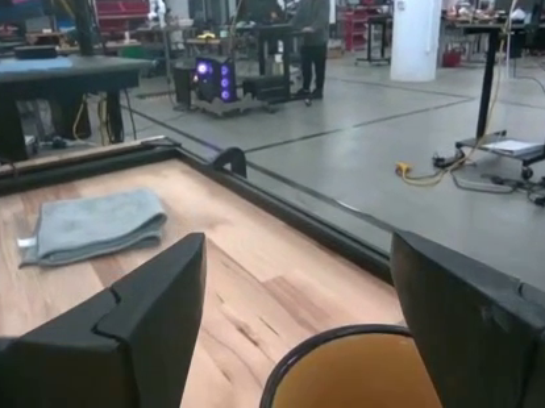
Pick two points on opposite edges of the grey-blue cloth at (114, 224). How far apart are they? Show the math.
True size ≈ 15.9 cm
Opposite edges: (32, 237), (164, 217)
Size in pixels = √((164 - 32)² + (237 - 217)²) = 134 px
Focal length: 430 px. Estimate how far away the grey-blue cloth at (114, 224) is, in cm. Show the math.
Distance = focal length · true size / size in pixels = 430 · 15.9 / 134 = 51.0 cm
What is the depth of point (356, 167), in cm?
318.0
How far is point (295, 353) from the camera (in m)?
0.206
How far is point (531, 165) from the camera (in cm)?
293.1
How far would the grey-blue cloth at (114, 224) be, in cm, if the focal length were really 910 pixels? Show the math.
Distance = focal length · true size / size in pixels = 910 · 15.9 / 134 = 108.0 cm
